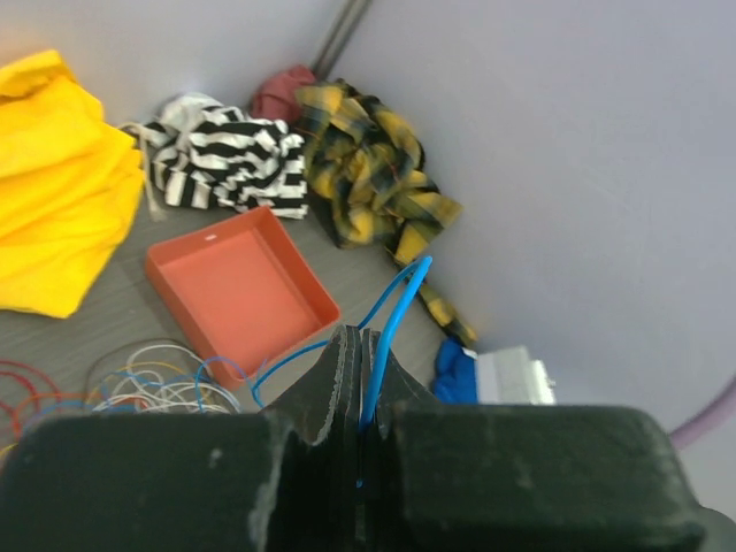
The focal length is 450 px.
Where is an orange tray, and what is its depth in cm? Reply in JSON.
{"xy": [234, 281], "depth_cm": 64.5}
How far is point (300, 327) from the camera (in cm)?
66.7
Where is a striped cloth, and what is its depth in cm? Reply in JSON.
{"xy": [215, 158], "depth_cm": 62.8}
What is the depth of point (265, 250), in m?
0.692
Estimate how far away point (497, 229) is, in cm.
72.4
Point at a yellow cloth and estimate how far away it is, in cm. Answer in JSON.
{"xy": [70, 167], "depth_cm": 51.1}
